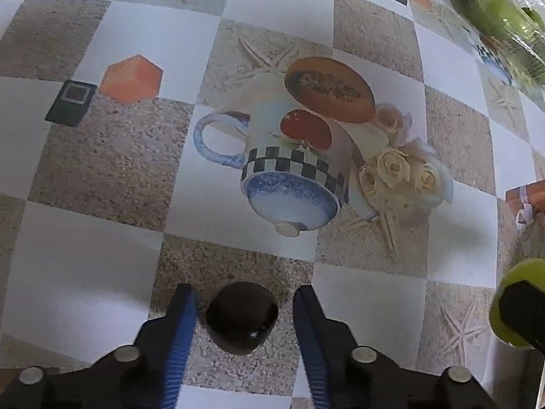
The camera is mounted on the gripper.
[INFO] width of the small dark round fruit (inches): 1
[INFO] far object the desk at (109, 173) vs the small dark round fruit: desk
